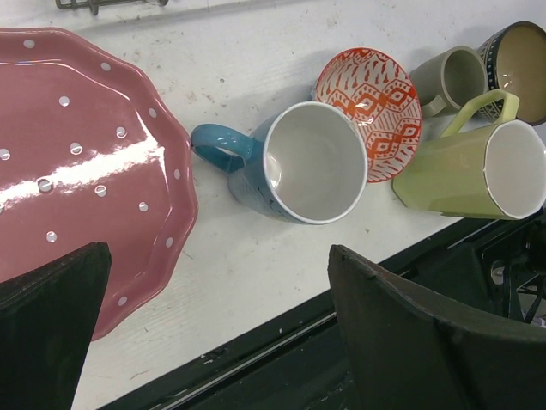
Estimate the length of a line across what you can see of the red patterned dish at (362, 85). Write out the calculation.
True size ≈ 11.5 cm
Edges: (339, 54), (409, 161)
Apparent size = sqrt((409 - 339)^2 + (161 - 54)^2) = 128 px
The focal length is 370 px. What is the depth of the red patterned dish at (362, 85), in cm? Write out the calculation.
Distance from the camera = focal length * true size / apparent size = 370 * 11.5 / 128 = 33.2 cm
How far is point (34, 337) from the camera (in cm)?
9.4
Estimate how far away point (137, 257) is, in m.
0.252
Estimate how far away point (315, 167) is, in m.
0.302
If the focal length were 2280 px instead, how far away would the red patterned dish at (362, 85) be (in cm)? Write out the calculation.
Distance from the camera = focal length * true size / apparent size = 2280 * 11.5 / 128 = 204.8 cm
